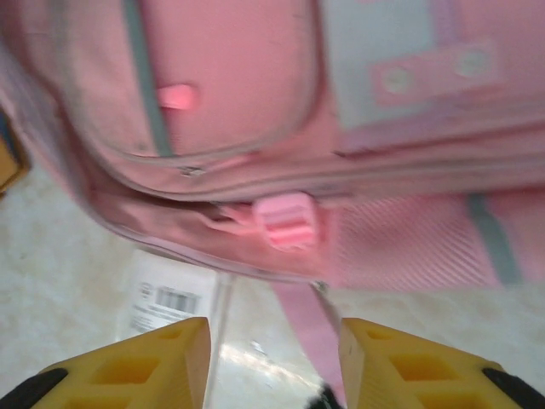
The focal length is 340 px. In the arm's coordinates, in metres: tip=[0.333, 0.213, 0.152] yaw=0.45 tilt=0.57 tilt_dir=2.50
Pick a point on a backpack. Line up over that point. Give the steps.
Backpack: at (352, 144)
Spot straight below the gripper: (324, 278)
Offset right in the picture ~ 0.018 m
Offset up in the picture ~ 0.071 m
Picture right, in the arm's axes = (cos(yaw), sin(yaw)) = (cos(0.45), sin(0.45)) = (0.900, 0.435)
Picture up, in the arm's axes = (-sin(yaw), cos(yaw)) = (-0.435, 0.900)
Move = offset right * picture right + offset up * picture up = 0.018 * (0.900, 0.435) + 0.071 * (-0.435, 0.900) = (-0.015, 0.072) m
New position = tip + move = (0.333, 0.213) + (-0.015, 0.072) = (0.318, 0.285) m
Distance to move = sqrt((-0.015)**2 + 0.072**2) = 0.074 m
Lined up to begin with (within 0.02 m)? 0.074 >= 0.02, so no
